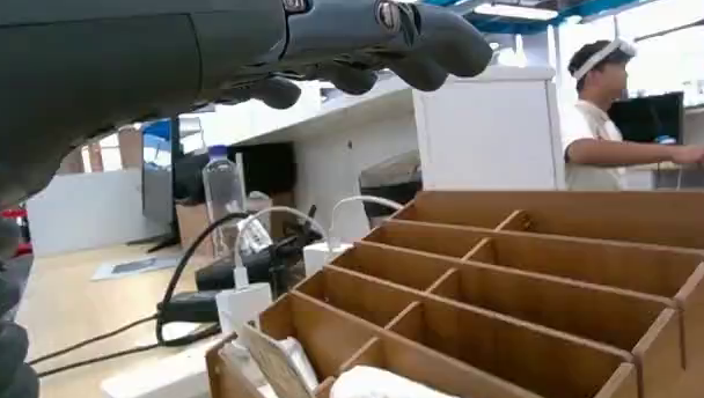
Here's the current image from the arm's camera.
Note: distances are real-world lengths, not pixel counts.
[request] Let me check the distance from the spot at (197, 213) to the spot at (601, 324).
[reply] 1010 millimetres.
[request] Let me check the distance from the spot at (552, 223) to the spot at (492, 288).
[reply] 50 millimetres.
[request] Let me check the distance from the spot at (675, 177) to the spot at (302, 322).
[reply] 2580 millimetres.
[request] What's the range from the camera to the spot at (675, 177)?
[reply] 2308 millimetres.
